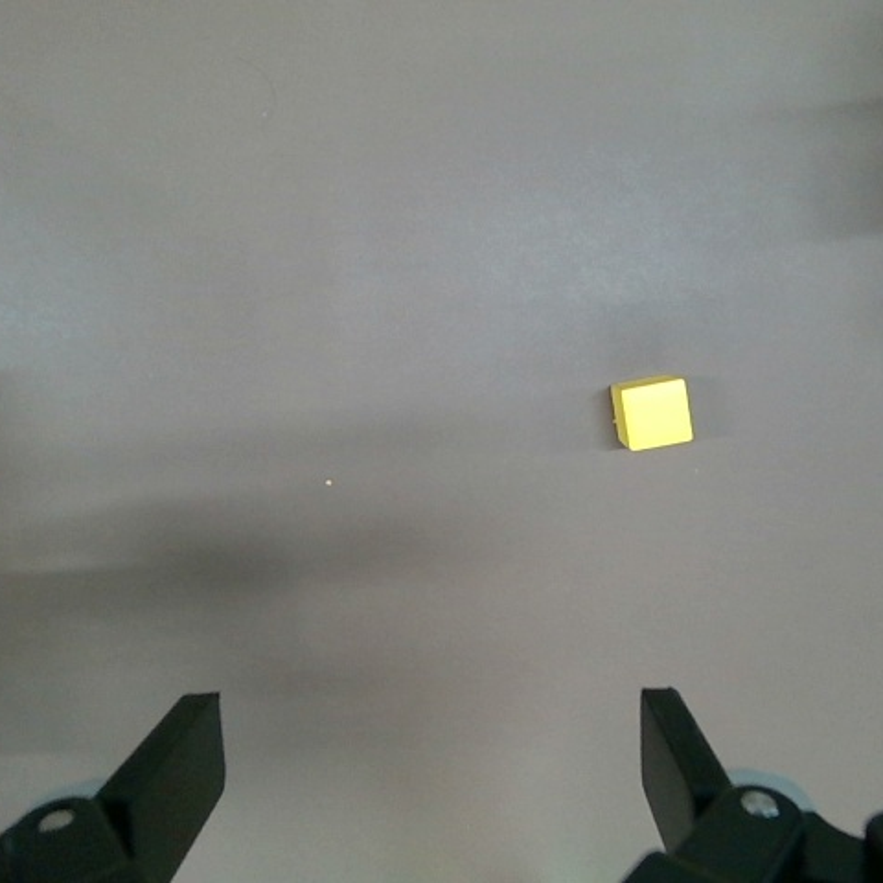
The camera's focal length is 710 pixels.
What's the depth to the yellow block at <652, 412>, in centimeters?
54.9

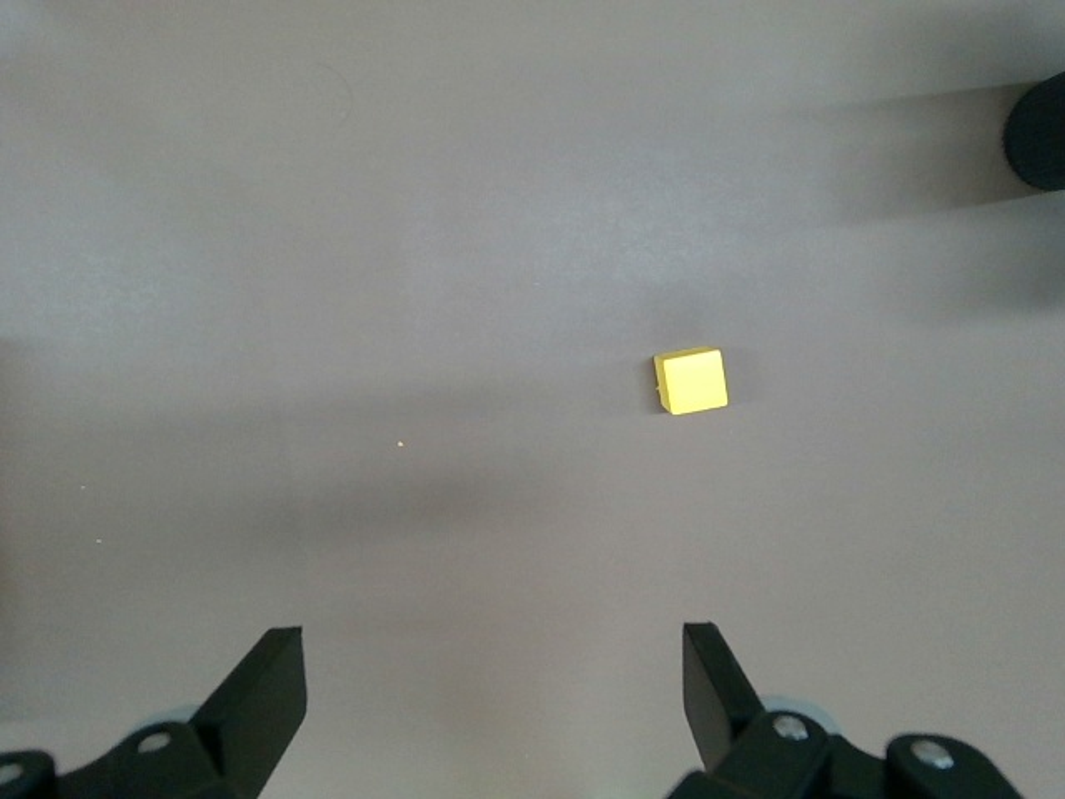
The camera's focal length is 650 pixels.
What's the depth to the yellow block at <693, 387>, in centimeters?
55.3

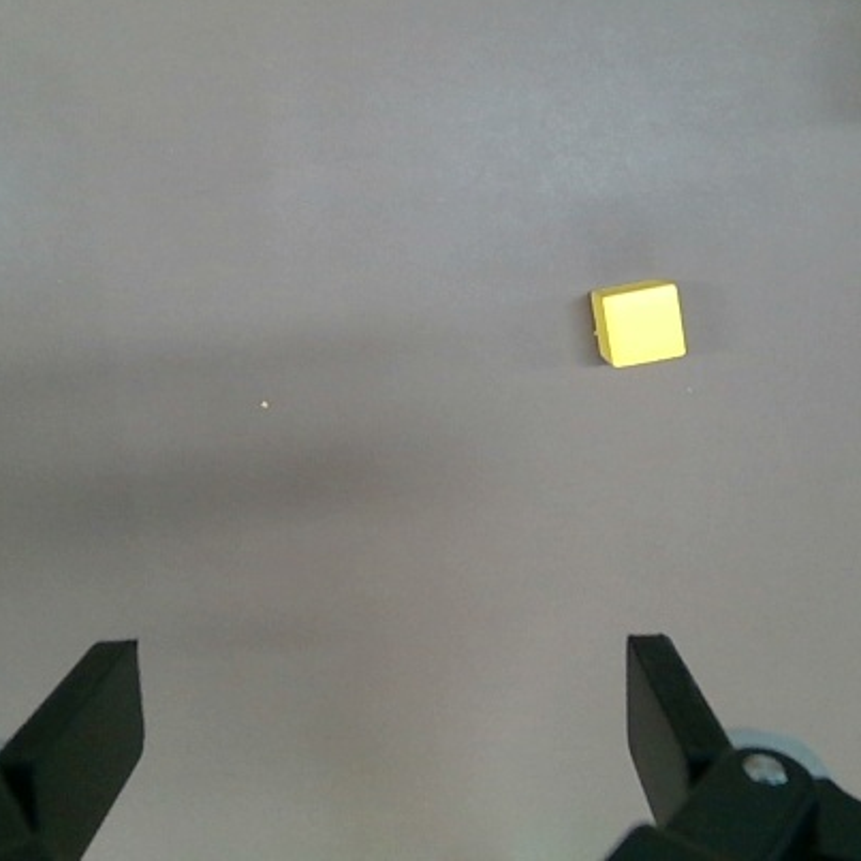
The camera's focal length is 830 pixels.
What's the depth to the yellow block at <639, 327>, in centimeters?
55.2

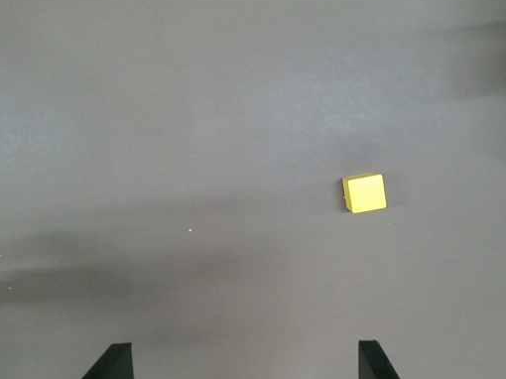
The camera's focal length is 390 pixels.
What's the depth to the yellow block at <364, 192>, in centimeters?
55.0

